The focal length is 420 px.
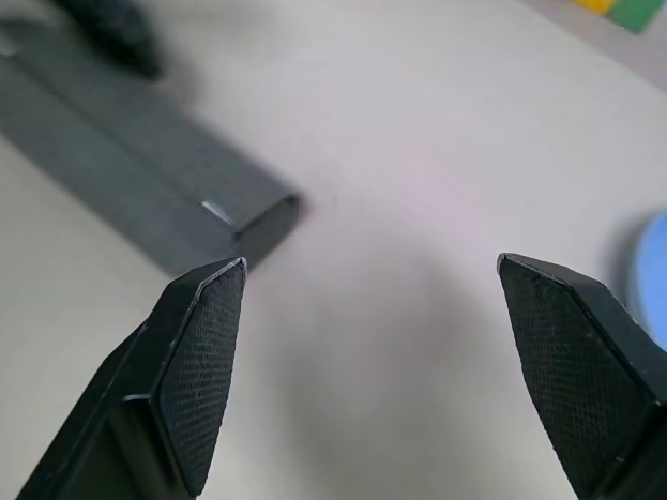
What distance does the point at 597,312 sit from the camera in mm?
68

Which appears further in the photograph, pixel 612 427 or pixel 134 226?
pixel 134 226

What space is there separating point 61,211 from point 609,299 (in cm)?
20.8

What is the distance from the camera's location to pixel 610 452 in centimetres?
6.2

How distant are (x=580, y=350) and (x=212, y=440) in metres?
0.065

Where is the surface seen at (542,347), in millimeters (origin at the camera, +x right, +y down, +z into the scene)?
(40, 19, 81)

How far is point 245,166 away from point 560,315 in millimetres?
149

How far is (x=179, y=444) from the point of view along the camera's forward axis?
6.2 centimetres

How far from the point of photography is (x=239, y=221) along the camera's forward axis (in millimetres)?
169

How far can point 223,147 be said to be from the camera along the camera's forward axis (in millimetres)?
196

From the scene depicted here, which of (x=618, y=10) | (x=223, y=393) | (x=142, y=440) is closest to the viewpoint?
(x=142, y=440)

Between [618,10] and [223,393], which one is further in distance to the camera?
[618,10]

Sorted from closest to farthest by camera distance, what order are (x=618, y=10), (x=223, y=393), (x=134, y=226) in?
(x=223, y=393) < (x=134, y=226) < (x=618, y=10)

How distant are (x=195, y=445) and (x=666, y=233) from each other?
26.1 cm

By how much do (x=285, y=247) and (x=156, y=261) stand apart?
5.7 cm

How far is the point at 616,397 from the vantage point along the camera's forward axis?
0.061m

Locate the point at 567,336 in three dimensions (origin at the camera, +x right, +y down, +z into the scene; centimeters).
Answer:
(4.0, 1.5, 7.2)

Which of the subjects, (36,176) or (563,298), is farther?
(36,176)

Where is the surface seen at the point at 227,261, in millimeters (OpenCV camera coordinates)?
(-24, 3, 95)

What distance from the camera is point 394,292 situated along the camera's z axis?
0.191 m

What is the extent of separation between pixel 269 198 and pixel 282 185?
0.042 feet

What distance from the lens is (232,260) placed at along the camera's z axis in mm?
96

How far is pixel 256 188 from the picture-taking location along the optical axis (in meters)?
0.182
